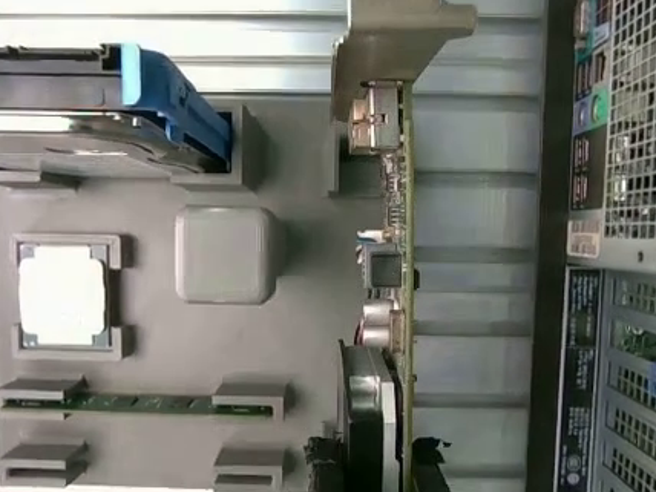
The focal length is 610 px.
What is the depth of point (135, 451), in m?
0.327
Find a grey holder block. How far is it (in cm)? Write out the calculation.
Pixel: (49, 466)
Edge pixels: (42, 443), (42, 485)
Span in pixels = 485 - 443 = 42 px
Physical span: about 2.3 cm
Distance from the camera = focal length * physical span / span in pixels = 610 * 2.3 / 42 = 33.4 cm
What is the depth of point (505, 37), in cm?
30.9
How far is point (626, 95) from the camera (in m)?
0.242
